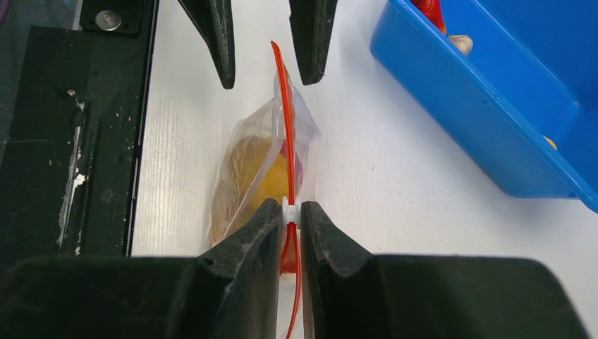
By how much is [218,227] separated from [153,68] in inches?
8.88

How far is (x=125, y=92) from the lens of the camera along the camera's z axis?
380 millimetres

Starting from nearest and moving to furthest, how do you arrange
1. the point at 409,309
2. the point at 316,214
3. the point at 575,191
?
the point at 409,309, the point at 316,214, the point at 575,191

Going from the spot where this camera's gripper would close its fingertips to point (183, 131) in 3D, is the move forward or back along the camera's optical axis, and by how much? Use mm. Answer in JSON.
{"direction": "forward", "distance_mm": 235}

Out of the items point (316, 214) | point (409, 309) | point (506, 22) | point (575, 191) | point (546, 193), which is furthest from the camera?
point (506, 22)

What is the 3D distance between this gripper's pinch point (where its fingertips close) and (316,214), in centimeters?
3.1

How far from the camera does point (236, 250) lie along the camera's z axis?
0.084 meters

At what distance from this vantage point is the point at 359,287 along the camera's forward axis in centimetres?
4.0

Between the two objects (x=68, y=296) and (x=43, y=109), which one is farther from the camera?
(x=43, y=109)

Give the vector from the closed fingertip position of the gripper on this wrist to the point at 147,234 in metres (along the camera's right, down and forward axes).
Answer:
(-0.169, 0.059, 0.199)

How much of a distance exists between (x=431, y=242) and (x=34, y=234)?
0.479 meters

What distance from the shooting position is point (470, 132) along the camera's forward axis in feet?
1.371

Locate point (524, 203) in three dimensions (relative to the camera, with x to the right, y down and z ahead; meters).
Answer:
(0.349, 0.055, 0.462)

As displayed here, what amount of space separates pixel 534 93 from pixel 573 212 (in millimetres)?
204

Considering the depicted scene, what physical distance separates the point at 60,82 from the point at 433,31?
0.446 m

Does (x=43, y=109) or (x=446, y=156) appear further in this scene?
(x=446, y=156)

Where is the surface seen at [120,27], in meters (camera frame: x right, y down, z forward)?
(-0.231, -0.184, 0.394)

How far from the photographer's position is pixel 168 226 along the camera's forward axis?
355 millimetres

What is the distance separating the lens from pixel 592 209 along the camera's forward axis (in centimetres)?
33.7

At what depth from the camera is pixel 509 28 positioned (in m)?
0.534

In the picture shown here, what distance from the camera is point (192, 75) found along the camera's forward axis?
15.90 inches

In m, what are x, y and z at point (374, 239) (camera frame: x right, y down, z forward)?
(0.103, 0.094, 0.401)

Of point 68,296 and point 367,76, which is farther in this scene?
point 367,76

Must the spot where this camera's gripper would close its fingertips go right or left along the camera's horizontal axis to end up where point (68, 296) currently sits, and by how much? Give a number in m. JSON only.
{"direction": "left", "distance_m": 0.021}

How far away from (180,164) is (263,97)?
14.0 centimetres

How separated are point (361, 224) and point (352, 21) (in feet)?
1.030

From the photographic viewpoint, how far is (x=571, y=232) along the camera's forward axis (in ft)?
1.532
